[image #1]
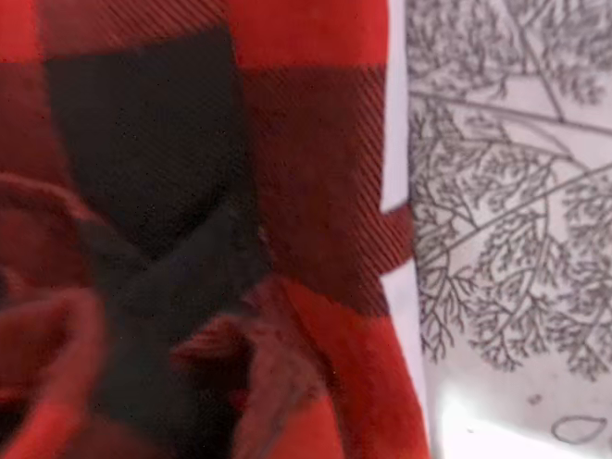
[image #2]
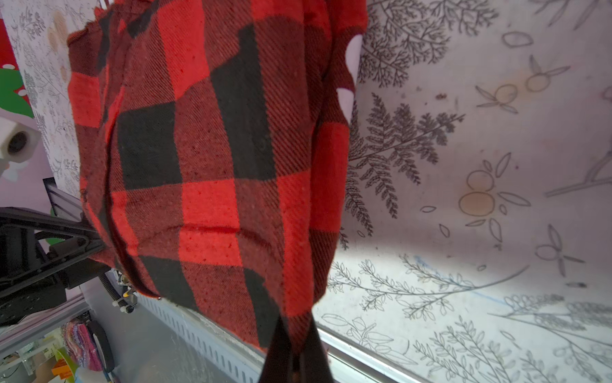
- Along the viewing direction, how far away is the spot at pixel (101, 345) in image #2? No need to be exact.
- 533 mm
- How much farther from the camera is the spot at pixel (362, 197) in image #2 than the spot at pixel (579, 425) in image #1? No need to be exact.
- 24 mm
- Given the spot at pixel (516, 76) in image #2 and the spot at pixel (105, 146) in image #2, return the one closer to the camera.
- the spot at pixel (516, 76) in image #2
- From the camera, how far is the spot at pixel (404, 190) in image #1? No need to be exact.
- 99 mm
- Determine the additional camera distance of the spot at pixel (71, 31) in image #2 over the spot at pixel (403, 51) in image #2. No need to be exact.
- 156 mm
